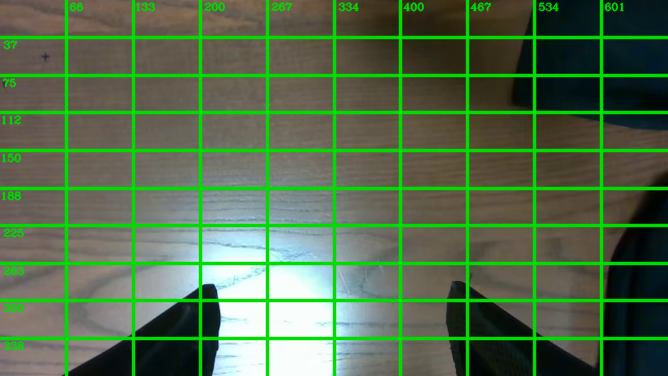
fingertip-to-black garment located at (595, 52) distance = 29.5 centimetres
